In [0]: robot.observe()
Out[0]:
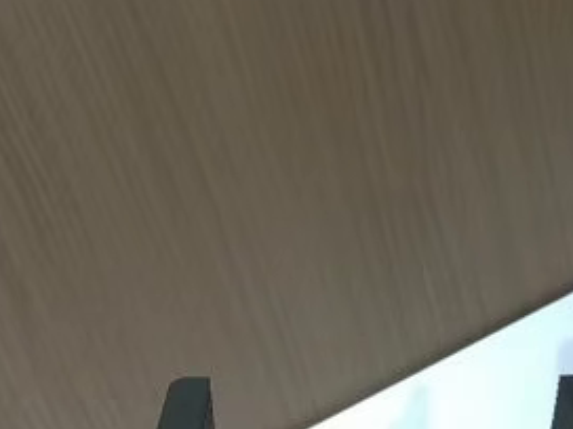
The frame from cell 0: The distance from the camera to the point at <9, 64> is 13.0in.
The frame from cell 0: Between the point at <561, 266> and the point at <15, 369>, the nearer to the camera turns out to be the point at <15, 369>.
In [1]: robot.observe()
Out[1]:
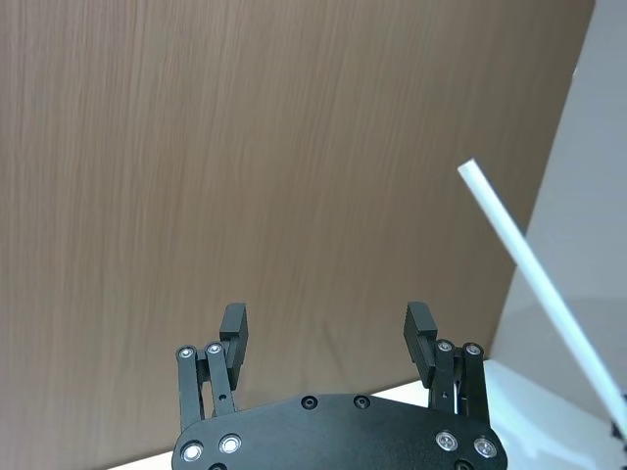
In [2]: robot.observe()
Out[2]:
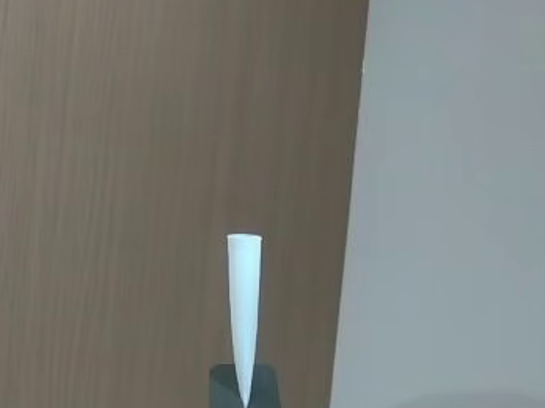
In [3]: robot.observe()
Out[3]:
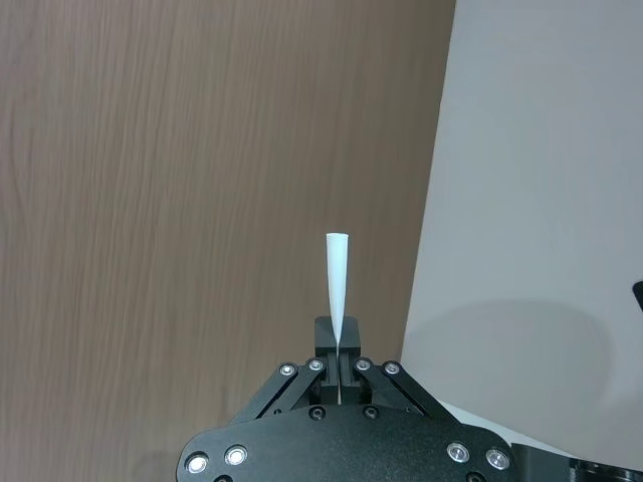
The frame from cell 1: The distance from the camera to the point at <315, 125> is 17.3in.
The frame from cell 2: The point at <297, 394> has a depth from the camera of 30.3in.
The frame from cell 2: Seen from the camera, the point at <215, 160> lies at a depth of 23.5in.
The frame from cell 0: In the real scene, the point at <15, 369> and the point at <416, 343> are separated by 7.9in, point to point.
